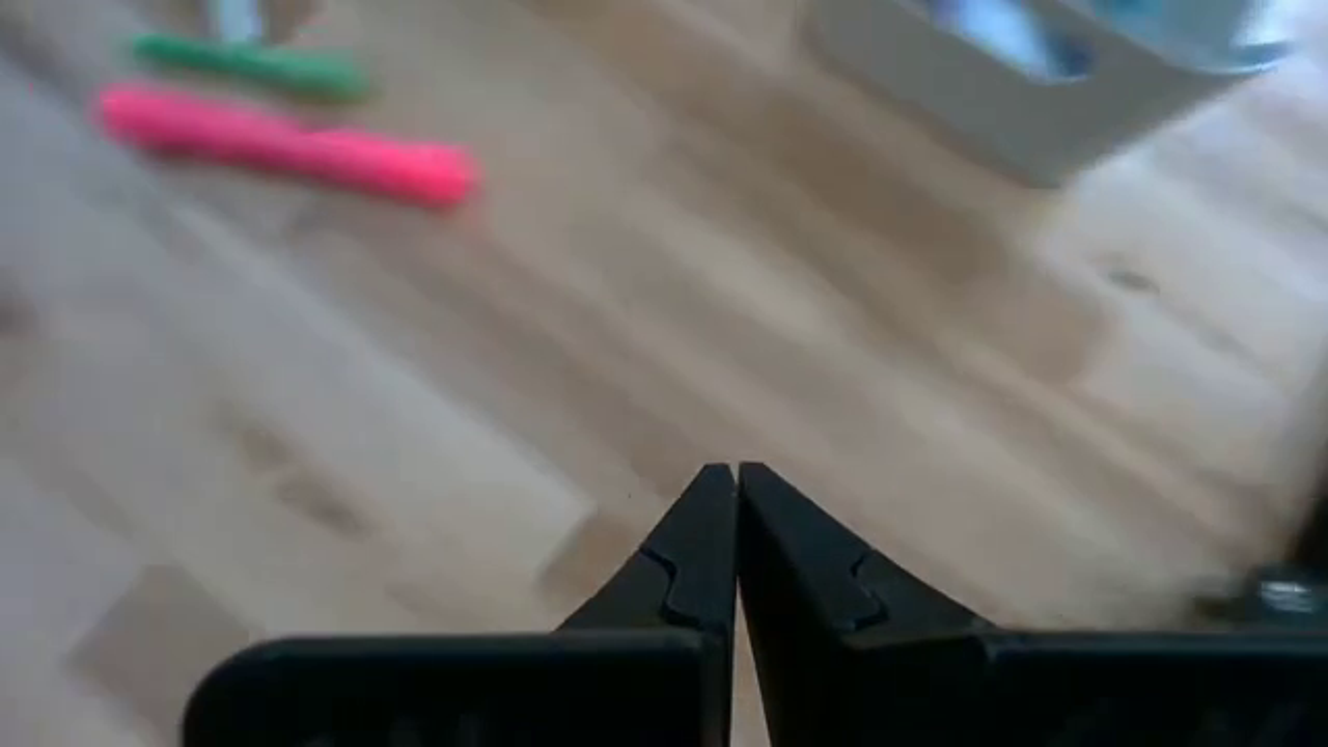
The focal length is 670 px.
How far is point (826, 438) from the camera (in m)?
0.23
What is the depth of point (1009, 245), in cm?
24.8
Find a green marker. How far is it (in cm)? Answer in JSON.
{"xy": [324, 75], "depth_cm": 24.5}
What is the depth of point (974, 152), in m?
0.25
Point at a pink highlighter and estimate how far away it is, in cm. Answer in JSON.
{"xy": [162, 121], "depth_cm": 22.9}
